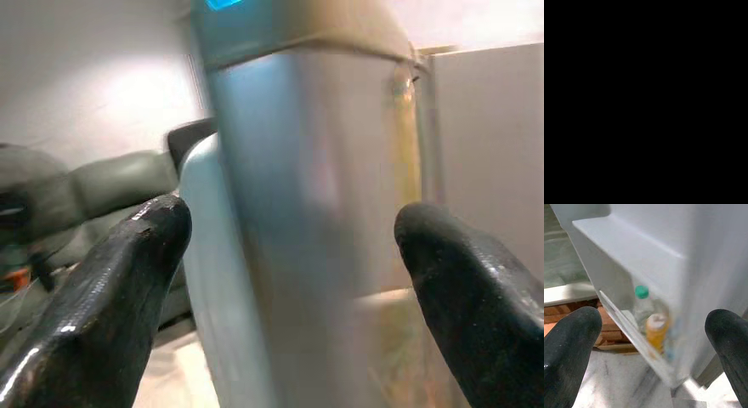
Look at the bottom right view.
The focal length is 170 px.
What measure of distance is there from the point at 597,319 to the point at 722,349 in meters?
0.067

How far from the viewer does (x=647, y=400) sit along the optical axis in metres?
0.736

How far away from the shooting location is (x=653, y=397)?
740mm

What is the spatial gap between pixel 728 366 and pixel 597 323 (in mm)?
69

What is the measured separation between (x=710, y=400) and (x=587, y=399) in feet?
1.729

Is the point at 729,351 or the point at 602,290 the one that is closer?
the point at 729,351

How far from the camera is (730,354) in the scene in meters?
0.078

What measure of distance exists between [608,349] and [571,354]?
832 mm

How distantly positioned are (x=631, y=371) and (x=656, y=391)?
0.140m

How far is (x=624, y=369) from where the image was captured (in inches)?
32.01

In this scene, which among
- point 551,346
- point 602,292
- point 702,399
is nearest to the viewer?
point 551,346

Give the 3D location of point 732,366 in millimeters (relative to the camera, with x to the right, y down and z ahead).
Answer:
(38, 27, 77)

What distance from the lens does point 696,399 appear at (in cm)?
72.1

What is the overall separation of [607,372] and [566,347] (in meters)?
0.818

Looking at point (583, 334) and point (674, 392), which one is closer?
point (583, 334)

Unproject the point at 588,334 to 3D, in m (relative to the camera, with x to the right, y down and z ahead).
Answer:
(-0.028, 0.014, 0.084)

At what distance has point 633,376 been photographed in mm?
793

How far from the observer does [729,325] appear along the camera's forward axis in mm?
85

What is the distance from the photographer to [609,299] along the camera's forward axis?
1.577 ft

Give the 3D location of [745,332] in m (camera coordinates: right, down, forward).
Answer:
(0.043, 0.011, 0.075)

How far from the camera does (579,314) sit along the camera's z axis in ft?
0.285

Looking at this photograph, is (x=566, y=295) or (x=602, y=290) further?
(x=566, y=295)

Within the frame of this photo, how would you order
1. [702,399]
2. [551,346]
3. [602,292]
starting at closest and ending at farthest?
[551,346] → [602,292] → [702,399]
